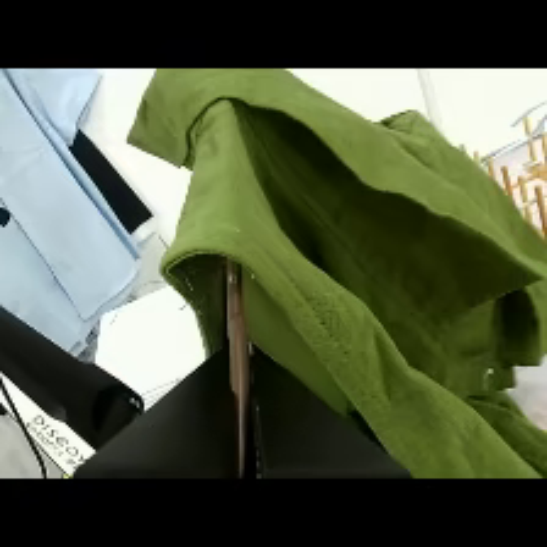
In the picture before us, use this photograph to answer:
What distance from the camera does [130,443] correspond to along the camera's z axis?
4.26 inches

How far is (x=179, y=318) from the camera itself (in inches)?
39.64

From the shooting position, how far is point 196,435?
10.9 centimetres

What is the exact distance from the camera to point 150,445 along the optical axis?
10.6 centimetres

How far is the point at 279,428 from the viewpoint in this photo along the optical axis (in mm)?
108

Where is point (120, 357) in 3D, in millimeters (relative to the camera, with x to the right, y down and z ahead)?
(-206, 97, 989)

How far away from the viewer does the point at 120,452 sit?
0.10 metres

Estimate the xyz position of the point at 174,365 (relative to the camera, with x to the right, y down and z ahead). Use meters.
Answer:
(-0.100, 0.099, 0.894)

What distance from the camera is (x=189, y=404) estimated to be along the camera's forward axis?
0.400 feet

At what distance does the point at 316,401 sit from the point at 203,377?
0.104ft

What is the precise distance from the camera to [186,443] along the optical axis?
0.349 ft

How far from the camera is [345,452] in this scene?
98 millimetres

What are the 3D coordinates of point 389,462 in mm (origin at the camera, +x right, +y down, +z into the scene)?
(27, 28, 98)
